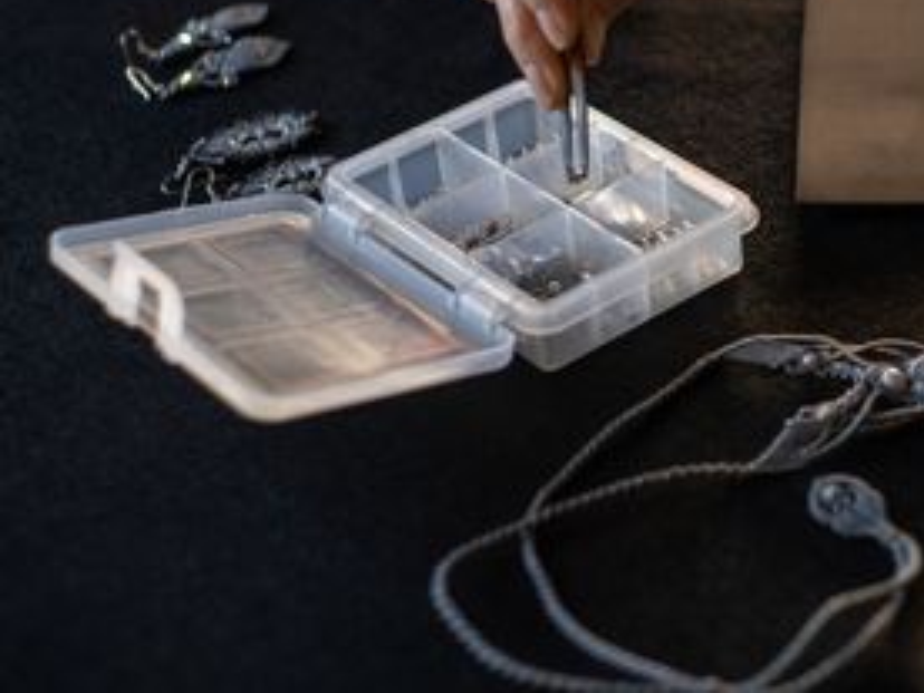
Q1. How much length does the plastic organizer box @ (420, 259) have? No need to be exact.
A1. 19 centimetres

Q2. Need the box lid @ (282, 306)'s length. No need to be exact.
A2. 14 centimetres

